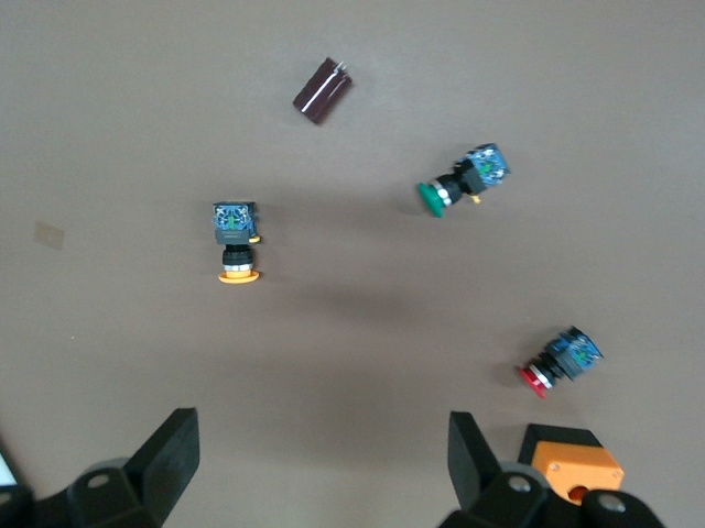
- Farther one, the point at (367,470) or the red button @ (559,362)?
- Looks like the point at (367,470).
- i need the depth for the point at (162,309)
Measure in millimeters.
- 460 millimeters or so.
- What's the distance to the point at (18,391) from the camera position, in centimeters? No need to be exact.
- Estimated at 49 centimeters.
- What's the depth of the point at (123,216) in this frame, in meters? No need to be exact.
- 0.43 meters.
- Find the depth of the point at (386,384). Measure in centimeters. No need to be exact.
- 48 centimeters.
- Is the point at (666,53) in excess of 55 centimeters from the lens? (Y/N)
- N
